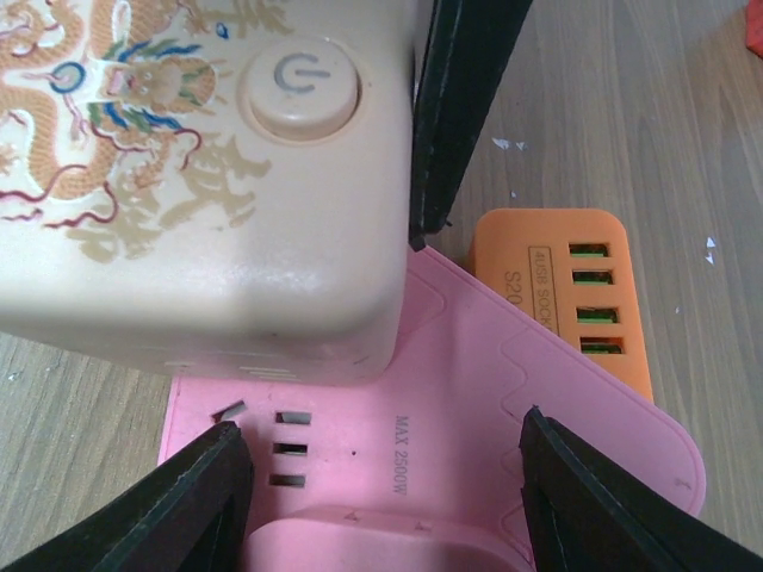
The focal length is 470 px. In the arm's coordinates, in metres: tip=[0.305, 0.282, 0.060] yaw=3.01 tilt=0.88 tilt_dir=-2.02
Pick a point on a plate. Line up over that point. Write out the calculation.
Plate: pixel (477, 393)
Spot straight below the gripper: (385, 448)
Gap right in the picture ≈ 0.019 m
Gap up in the picture ≈ 0.011 m
Picture right, in the arm's axes = (cos(yaw), sin(yaw)) = (cos(3.01), sin(3.01)) = (-0.991, 0.131)
Picture up, in the arm's axes = (-sin(yaw), cos(yaw)) = (-0.131, -0.991)
Move = gap right × picture right + gap up × picture up = 0.019 × (-0.991, 0.131) + 0.011 × (-0.131, -0.991) = (-0.020, -0.008) m
Goal = tip + move = (0.305, 0.282) + (-0.020, -0.008) = (0.285, 0.274) m
Distance to move = √((-0.020)² + (-0.008)²) = 0.022 m
Lined up to begin with (within 0.02 m)? 0.022 ≥ 0.02, so no
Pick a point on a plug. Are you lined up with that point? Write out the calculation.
Plug: pixel (382, 548)
Spot straight below the gripper: (385, 448)
Gap right in the picture ≈ -0.006 m
Gap up in the picture ≈ -0.016 m
Picture right, in the arm's axes = (cos(yaw), sin(yaw)) = (cos(3.01), sin(3.01)) = (-0.991, 0.131)
Picture up, in the arm's axes = (-sin(yaw), cos(yaw)) = (-0.131, -0.991)
Move = gap right × picture right + gap up × picture up = -0.006 × (-0.991, 0.131) + (-0.016) × (-0.131, -0.991) = (0.008, 0.015) m
Goal = tip + move = (0.305, 0.282) + (0.008, 0.015) = (0.313, 0.297) m
Distance to move = √(0.008² + 0.015²) = 0.017 m
Lined up (within 0.02 m)? 0.017 < 0.02, so yes
